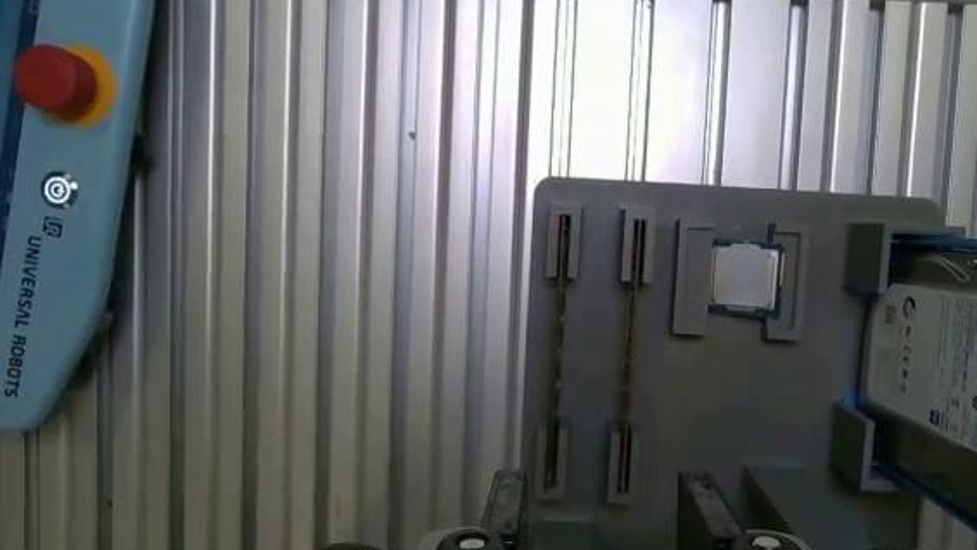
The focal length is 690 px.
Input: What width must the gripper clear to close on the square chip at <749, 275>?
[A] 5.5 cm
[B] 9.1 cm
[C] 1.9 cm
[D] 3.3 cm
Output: [D] 3.3 cm
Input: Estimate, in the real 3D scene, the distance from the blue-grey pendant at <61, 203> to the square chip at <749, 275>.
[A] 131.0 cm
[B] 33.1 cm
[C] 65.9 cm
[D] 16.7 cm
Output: [B] 33.1 cm
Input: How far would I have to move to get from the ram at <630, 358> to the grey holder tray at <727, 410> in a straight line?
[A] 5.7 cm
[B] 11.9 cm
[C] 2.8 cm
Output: [A] 5.7 cm
